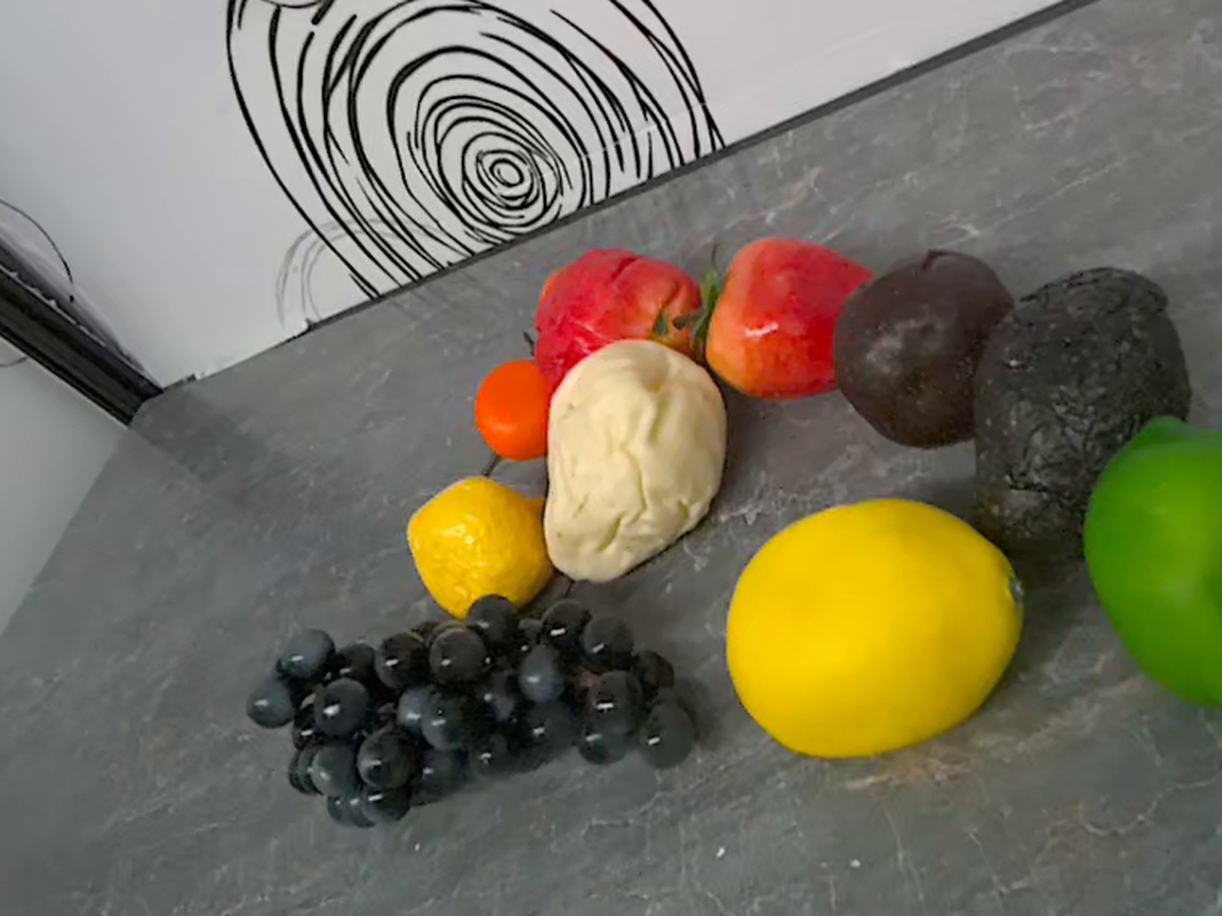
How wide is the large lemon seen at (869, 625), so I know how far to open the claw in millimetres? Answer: 80mm
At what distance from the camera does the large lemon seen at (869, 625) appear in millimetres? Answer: 281mm
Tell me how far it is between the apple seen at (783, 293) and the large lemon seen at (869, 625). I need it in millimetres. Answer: 155mm
